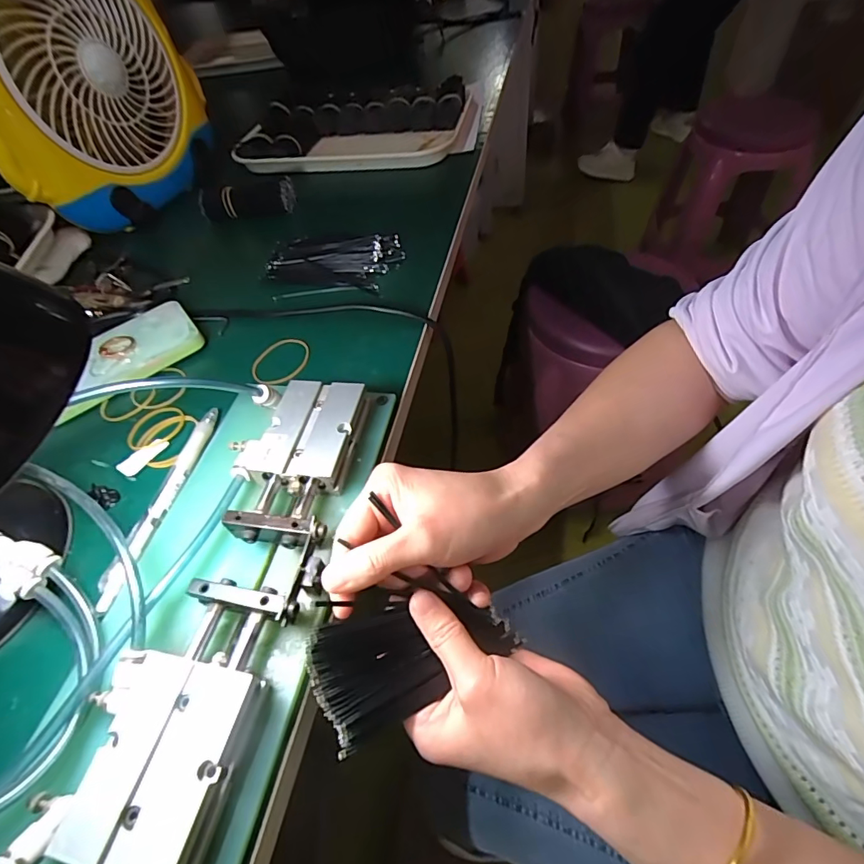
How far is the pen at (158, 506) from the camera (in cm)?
30.5
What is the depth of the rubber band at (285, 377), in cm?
38.4
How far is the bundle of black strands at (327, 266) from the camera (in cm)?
45.5
